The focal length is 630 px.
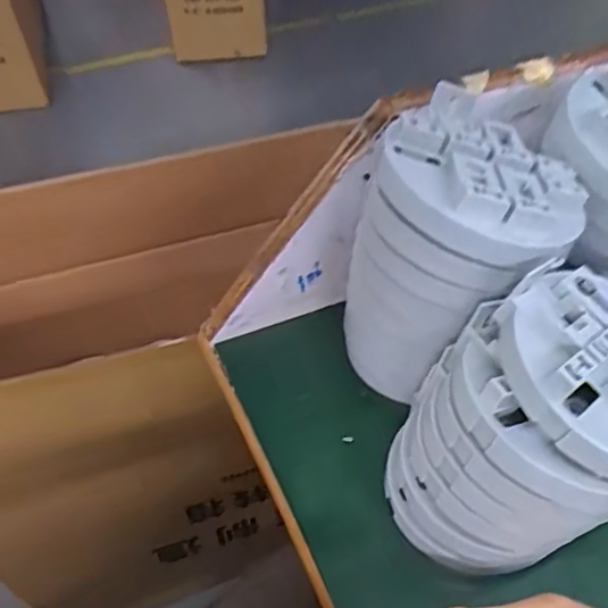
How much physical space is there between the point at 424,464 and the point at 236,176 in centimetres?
58.9

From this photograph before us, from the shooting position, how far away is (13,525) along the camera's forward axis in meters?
0.685

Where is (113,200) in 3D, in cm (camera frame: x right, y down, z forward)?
(-21.8, -11.4, 78.8)

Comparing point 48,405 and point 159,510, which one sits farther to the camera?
point 159,510

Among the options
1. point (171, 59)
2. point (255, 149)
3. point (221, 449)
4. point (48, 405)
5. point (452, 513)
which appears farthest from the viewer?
point (171, 59)

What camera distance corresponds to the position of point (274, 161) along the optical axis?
2.701 feet

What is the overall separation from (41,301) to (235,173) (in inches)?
11.98

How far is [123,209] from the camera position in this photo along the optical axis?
0.805 m

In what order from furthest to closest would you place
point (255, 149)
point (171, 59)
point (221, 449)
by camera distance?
point (171, 59), point (255, 149), point (221, 449)

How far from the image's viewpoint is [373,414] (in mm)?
375

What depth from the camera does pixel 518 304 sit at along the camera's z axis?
0.876 feet

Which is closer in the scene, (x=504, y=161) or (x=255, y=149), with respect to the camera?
(x=504, y=161)

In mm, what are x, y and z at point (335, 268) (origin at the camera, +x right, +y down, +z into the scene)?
(22, -21, 416)

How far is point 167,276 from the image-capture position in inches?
36.09

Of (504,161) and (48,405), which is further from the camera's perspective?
(48,405)

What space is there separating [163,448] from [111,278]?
0.959ft

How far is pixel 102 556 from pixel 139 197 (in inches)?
17.67

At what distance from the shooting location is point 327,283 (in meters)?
0.422

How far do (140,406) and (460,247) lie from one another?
16.67 inches

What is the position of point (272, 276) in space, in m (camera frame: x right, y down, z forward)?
(-0.018, -0.015, 0.401)

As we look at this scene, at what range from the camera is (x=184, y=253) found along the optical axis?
0.896m

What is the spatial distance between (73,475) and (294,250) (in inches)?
16.39

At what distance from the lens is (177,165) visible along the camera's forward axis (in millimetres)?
780
